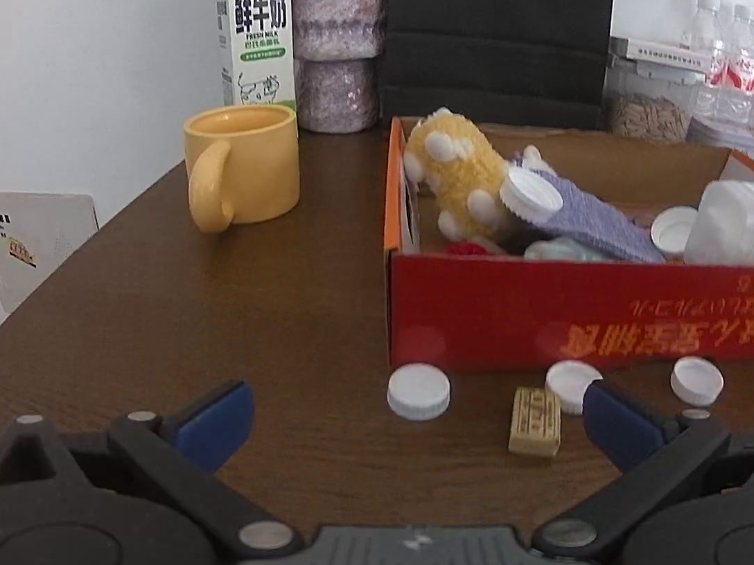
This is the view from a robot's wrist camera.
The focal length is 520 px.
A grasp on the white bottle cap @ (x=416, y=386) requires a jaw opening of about 2.9 centimetres.
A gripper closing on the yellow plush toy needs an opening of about 5.3 centimetres.
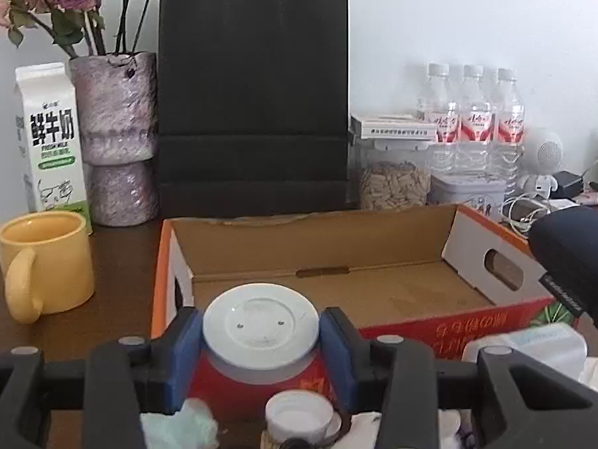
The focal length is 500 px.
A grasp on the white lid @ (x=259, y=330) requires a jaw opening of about 3.2 centimetres.
